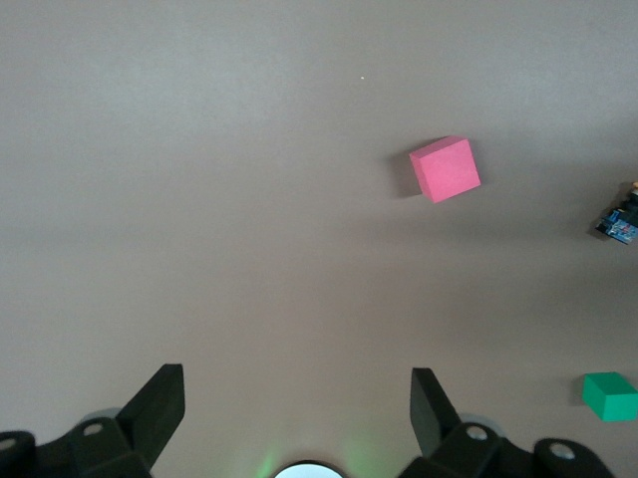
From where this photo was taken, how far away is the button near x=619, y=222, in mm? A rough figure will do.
508

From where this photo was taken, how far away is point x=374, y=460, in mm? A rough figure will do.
682

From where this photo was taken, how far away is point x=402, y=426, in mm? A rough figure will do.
656

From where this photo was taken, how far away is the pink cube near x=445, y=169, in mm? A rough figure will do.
459

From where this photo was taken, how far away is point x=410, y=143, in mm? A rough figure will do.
507

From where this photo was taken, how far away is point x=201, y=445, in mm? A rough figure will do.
679

